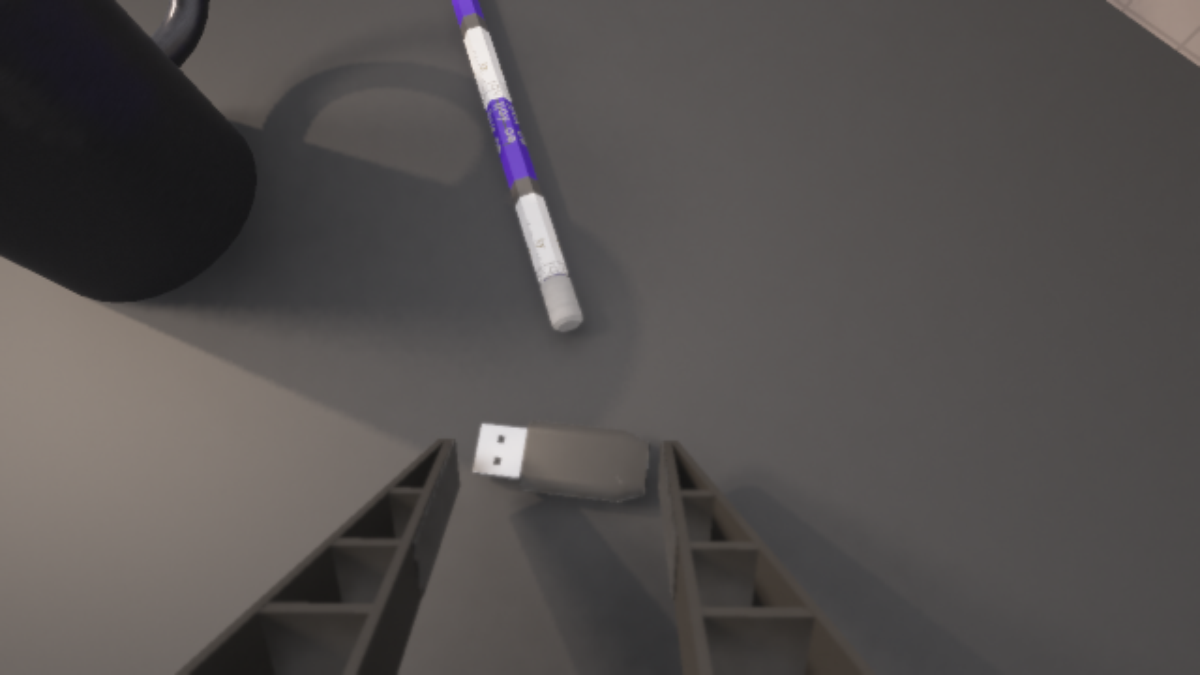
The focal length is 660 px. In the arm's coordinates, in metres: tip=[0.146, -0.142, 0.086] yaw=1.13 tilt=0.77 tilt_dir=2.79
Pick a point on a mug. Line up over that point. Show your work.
Mug: pixel (113, 150)
Where the gripper would land, going straight down: (561, 466)
Error right in the image ≈ -0.101 m
Error up in the image ≈ 0.066 m
Image right, in the arm's axes = (cos(yaw), sin(yaw)) = (cos(1.13), sin(1.13)) = (0.427, 0.904)
Image up, in the arm's axes = (-sin(yaw), cos(yaw)) = (-0.904, 0.427)
Move = error right × image right + error up × image up = -0.101 × (0.427, 0.904) + 0.066 × (-0.904, 0.427) = (-0.103, -0.063) m
New position = tip + move = (0.146, -0.142) + (-0.103, -0.063) = (0.043, -0.205) m
Distance to move = √((-0.103)² + (-0.063)²) = 0.121 m
Lined up to begin with (within 0.02 m)? 0.121 ≥ 0.02, so no
